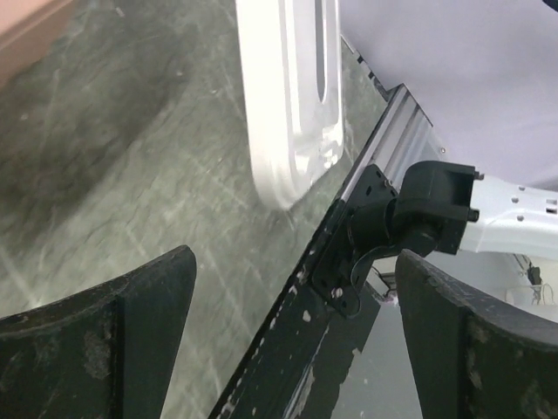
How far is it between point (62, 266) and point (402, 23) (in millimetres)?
522

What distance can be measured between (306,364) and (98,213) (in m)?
0.23

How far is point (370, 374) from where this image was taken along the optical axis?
0.42 m

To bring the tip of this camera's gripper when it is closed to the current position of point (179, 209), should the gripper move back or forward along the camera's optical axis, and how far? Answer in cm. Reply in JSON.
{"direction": "forward", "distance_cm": 18.3}

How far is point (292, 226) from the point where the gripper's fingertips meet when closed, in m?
0.25

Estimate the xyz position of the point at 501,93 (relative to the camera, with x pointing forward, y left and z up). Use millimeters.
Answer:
(531, -331, 172)

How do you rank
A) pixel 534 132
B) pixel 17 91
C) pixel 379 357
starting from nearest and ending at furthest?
pixel 17 91
pixel 379 357
pixel 534 132

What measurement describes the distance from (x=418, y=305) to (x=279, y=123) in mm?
127

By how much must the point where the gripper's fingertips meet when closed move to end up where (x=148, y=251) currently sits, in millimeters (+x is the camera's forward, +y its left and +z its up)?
(160, 110, -15)

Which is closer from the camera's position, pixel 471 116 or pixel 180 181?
pixel 180 181

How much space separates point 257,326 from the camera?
0.35 metres

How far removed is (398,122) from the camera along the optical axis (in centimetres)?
56.9

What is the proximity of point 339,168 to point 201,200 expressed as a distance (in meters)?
0.19

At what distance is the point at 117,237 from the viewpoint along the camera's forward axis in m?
0.30

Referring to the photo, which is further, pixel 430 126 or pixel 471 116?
pixel 430 126

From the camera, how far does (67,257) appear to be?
0.28 metres

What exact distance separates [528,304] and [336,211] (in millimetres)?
503

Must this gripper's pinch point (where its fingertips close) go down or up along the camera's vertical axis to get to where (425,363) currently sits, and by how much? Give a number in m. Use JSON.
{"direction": "down", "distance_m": 0.028}

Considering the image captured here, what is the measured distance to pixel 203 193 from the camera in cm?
34.8

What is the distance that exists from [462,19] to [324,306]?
422 mm

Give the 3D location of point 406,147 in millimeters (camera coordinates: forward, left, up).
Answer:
(566, -197, 96)

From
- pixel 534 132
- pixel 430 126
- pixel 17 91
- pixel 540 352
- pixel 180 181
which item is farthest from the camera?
pixel 430 126

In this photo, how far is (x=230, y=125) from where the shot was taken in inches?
15.08

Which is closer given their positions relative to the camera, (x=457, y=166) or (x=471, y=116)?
(x=457, y=166)

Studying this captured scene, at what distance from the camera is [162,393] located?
122 millimetres

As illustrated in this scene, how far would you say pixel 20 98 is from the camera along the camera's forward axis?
0.919ft

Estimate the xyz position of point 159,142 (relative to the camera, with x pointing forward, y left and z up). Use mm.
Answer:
(334, 102, 58)
